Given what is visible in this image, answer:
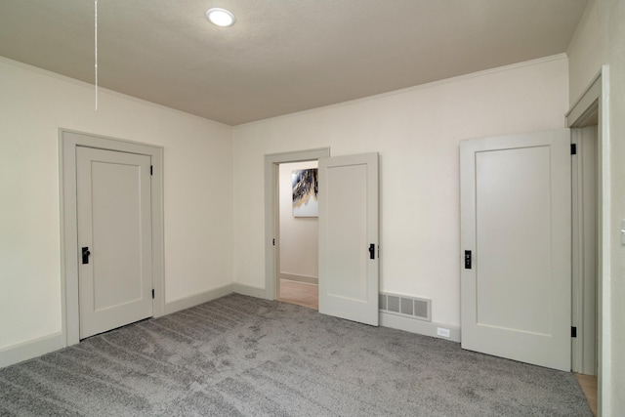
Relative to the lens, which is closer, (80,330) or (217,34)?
(217,34)

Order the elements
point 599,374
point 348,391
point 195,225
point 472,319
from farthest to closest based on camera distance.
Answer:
point 195,225
point 472,319
point 348,391
point 599,374

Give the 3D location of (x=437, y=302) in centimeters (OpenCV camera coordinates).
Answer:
(138, 104, 322)

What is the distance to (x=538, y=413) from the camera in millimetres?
1994

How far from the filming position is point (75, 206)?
10.3 ft

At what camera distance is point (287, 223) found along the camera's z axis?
20.3 feet

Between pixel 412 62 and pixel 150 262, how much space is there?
390cm

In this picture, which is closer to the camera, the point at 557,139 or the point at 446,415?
the point at 446,415

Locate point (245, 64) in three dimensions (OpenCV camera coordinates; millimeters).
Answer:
(-646, -1385, 2807)

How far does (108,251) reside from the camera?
3441 millimetres

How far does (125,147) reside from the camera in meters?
3.56

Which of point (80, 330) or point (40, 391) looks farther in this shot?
point (80, 330)

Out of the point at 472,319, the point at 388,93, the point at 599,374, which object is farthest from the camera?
the point at 388,93

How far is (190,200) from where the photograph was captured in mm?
4344

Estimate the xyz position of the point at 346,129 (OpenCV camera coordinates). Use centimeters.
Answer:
(45, -105, 386)

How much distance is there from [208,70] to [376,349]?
10.7 feet

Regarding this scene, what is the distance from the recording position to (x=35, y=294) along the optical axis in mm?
2846

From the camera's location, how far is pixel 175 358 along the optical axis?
2.75m

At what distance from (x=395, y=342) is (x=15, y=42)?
4400 millimetres

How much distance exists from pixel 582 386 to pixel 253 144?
4664 mm

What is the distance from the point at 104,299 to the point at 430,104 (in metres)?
4.35

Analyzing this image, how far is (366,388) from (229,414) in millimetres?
1042

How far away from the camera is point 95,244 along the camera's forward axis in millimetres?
3314
